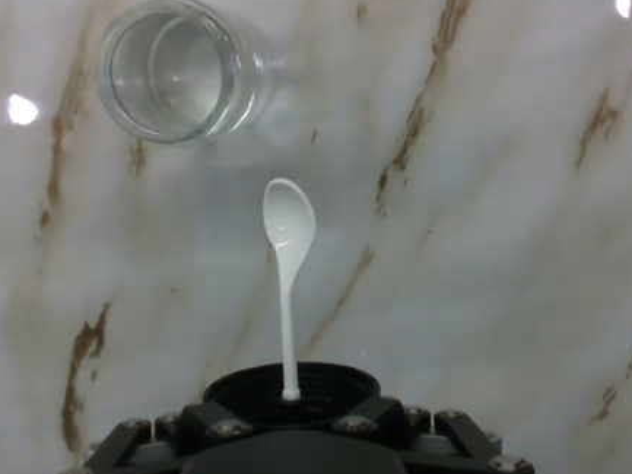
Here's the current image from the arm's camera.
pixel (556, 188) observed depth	0.366 m.
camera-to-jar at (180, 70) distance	0.353 m.
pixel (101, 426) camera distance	0.429 m.
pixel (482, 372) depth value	0.397 m.
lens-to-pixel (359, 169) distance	0.374 m.
